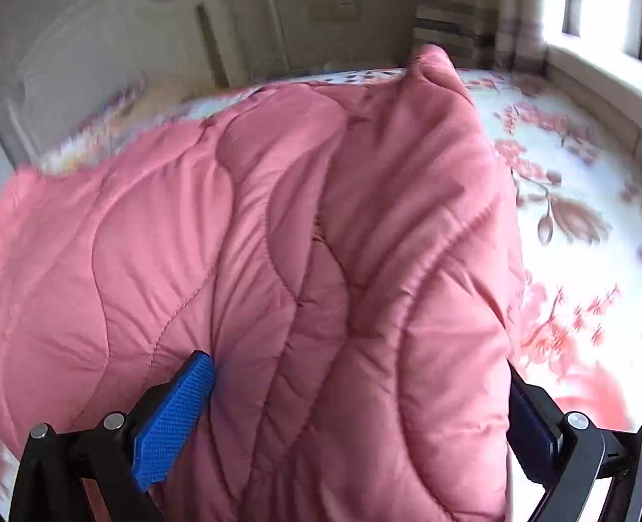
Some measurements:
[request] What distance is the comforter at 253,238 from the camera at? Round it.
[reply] The depth is 12 centimetres.
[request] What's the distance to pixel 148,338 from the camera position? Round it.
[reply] 11 centimetres.
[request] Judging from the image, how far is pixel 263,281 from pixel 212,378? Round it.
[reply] Roughly 4 centimetres.
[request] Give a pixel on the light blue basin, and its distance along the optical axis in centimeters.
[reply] I don't see the light blue basin anywhere in the frame.
